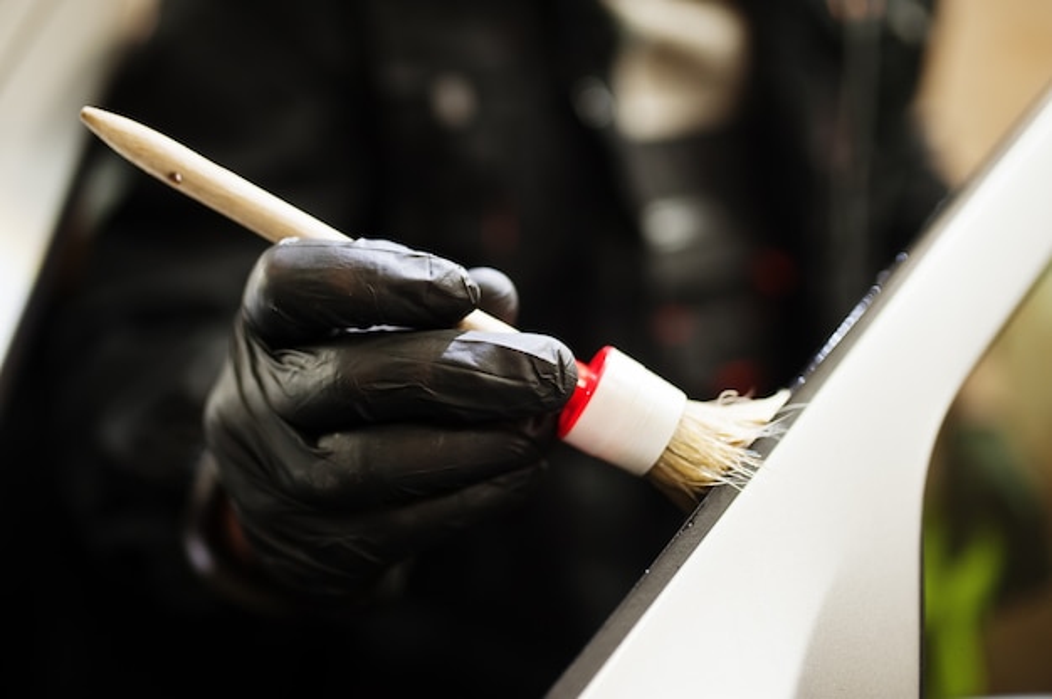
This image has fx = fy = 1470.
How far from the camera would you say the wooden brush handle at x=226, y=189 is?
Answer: 41.7 cm
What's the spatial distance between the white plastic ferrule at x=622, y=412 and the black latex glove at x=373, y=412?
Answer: 7.5 cm
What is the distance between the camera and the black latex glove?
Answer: 43.6 cm
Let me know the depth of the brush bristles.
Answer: 40.9 cm
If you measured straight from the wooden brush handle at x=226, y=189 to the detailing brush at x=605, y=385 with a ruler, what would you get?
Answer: 12.1 cm
